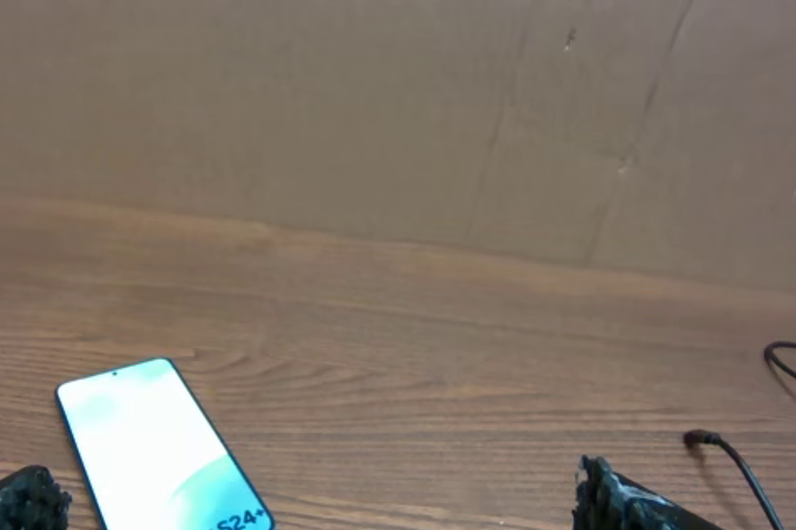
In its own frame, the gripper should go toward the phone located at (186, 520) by 6.7 cm left and 14.2 cm down.
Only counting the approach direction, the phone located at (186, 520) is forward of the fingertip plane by 12.1 cm.
